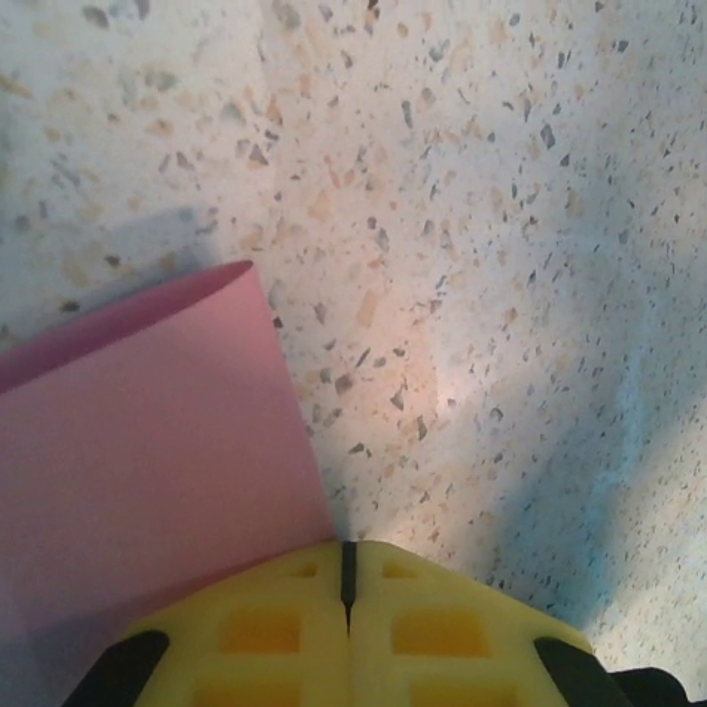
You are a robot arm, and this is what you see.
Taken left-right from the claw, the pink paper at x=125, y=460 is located 27 millimetres to the left.
